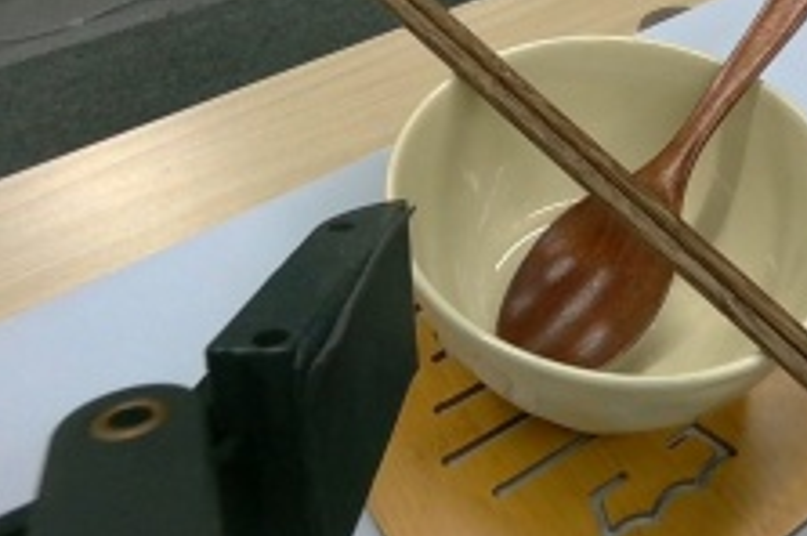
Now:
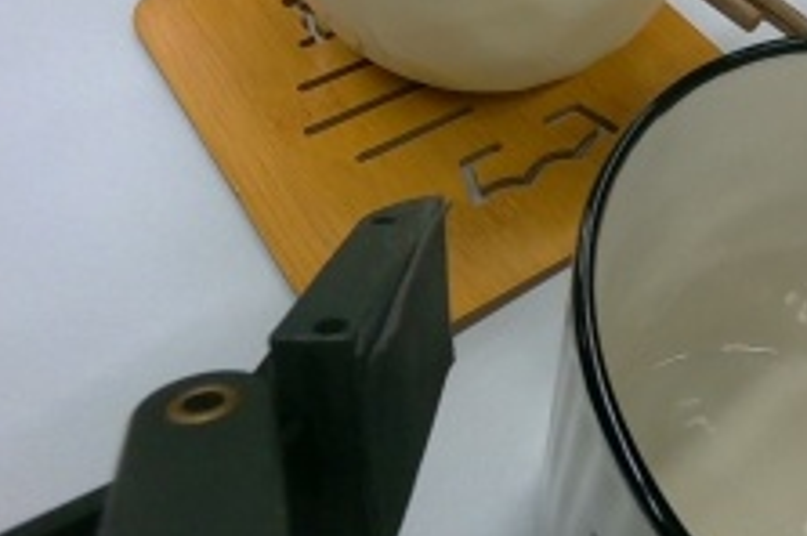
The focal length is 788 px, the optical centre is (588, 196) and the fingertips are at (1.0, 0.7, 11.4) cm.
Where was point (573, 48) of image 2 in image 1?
[704, 413]
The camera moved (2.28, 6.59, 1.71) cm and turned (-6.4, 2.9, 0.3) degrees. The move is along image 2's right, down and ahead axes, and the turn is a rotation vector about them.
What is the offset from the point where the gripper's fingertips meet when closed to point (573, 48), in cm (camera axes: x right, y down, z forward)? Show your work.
In image 1: (704, 413)
Lens distortion: small
With the camera's turn undone = (704, 413) rotated by (6.4, -2.9, -0.3) degrees = (662, 319)
Disparity in y = 319 - 48 = 271 px
Pixels from centre = 319 - 196 = 123 px
Depth = (focal length · move down - pixels from centre · move ahead) / disparity = (788 · 6.59 - 123 · 1.71) / 271 = (5192.92 - 210.33) / 271 = 4982.59 / 271 = 18.4 cm
Right of the camera = (x - centre x) · depth / focal length = (573 - 588) · 18.4 / 788 = -0.4 cm
Down from the camera = (y - centre y) · depth / focal length = (48 - 196) · 18.4 / 788 = -3.5 cm
Offset = (right, down, depth) - fingertips = (-0.4, -3.5, 18.4) - (1.0, 0.7, 11.4) = (-1.4, -4.2, 7.0) cm
Between the fingers? no
